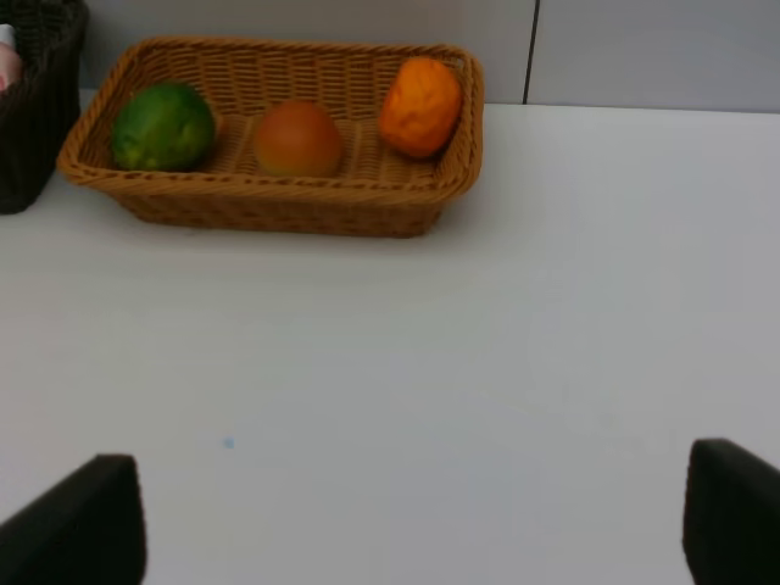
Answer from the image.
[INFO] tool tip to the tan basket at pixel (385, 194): 0.39 meters
